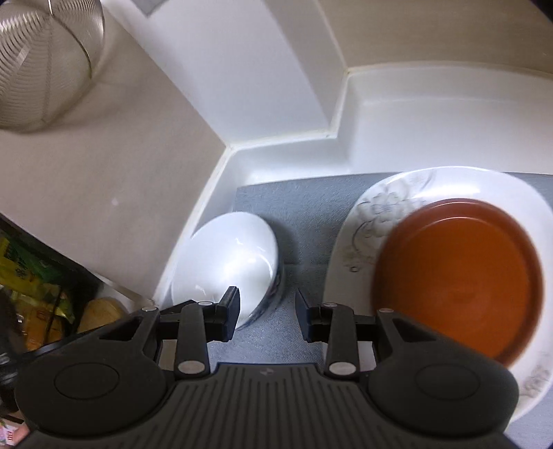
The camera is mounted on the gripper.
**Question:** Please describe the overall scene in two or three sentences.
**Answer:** A black gripper extends from the bottom of the view toward a grey-blue surface bordered by pale walls or panels. A white cylindrical object lies near the gripper's fingers, and a white plate with a reddish-brown round dish on it is at the right. A piece of wire mesh is visible in the upper left corner.

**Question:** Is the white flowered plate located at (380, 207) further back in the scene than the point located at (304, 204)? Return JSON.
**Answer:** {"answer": false}

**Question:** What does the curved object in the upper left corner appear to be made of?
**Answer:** It appears to be made of metal wire mesh.

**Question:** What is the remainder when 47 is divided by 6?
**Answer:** The remainder is five.

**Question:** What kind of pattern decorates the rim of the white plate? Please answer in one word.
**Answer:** Floral

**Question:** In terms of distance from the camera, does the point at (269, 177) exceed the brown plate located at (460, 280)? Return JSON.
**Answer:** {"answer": true}

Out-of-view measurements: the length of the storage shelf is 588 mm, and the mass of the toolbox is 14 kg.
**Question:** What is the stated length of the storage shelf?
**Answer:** The stated length of the storage shelf is 588 mm.

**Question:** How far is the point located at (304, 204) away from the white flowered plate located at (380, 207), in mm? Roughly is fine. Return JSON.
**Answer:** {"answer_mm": 91}

